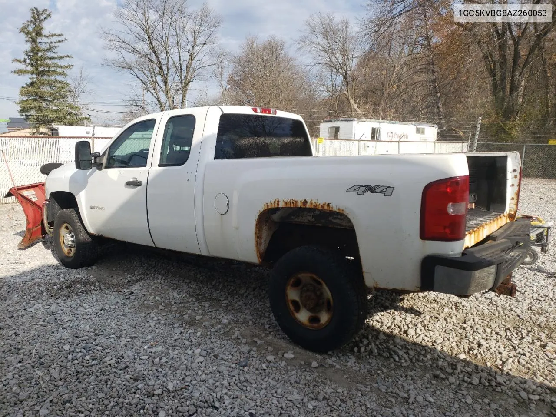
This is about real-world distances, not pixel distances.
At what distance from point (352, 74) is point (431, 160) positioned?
148 ft

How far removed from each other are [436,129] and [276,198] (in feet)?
96.5

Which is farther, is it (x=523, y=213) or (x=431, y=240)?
(x=523, y=213)

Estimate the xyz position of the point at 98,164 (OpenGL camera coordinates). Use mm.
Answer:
(-2122, 517, -4688)

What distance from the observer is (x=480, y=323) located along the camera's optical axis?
12.0 ft

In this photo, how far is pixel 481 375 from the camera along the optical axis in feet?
9.44

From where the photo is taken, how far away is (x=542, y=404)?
2584 millimetres

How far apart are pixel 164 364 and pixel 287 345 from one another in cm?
99

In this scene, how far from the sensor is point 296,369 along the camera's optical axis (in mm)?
2963

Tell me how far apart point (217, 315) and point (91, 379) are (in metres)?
1.29

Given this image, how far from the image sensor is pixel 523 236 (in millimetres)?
3410

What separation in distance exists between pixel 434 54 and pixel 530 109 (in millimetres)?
8248

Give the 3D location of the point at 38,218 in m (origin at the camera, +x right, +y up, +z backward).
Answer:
(-3.81, -0.16, -6.31)

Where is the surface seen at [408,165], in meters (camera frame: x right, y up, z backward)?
(0.83, 0.27, -2.50)

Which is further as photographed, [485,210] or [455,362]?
[485,210]

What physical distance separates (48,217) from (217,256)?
3302mm

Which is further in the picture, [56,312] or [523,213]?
[523,213]

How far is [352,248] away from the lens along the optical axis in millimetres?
3217

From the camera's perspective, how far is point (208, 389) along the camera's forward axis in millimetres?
2732

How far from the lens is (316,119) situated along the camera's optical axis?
37.4 meters

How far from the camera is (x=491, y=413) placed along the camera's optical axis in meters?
2.49

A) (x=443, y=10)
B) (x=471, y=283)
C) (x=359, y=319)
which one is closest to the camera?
(x=471, y=283)

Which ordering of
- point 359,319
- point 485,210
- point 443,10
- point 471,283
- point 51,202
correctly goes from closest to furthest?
point 471,283 < point 359,319 < point 485,210 < point 51,202 < point 443,10
